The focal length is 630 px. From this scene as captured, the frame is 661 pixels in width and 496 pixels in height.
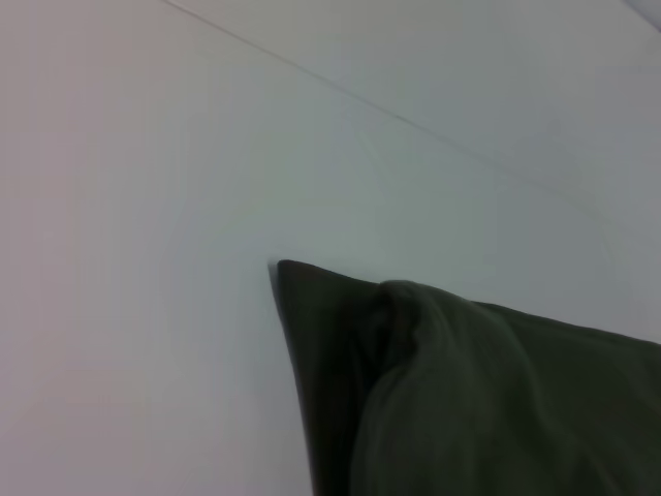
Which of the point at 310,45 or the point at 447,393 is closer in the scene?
the point at 447,393

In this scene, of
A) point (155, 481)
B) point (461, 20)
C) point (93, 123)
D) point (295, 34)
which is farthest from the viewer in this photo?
point (461, 20)

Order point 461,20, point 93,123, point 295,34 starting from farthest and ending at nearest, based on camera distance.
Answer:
point 461,20 → point 295,34 → point 93,123

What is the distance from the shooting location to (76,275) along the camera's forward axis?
0.721ft

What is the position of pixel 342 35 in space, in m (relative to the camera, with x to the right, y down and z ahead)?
(0.012, -0.141, 0.410)

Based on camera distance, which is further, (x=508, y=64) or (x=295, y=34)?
(x=508, y=64)

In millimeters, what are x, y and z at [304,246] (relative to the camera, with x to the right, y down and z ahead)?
(-9, -3, 285)

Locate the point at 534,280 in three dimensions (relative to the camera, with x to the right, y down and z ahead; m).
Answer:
(0.131, 0.018, 0.393)

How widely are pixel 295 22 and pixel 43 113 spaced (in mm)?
188

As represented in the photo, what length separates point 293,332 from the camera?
25.7cm

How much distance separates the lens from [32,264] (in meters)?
0.213

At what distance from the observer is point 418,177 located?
0.375 meters

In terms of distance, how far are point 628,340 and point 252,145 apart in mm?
277

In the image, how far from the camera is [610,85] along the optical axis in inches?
28.58

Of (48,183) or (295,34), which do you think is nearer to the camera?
(48,183)

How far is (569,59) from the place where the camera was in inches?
26.83

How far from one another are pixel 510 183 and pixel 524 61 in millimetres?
209

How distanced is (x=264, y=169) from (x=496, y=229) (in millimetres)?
170

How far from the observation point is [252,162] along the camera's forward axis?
0.295 metres

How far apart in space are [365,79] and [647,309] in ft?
0.875

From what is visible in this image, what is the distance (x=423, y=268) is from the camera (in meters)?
0.329

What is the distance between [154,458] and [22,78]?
15.3 cm

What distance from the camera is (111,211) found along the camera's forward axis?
24.0cm
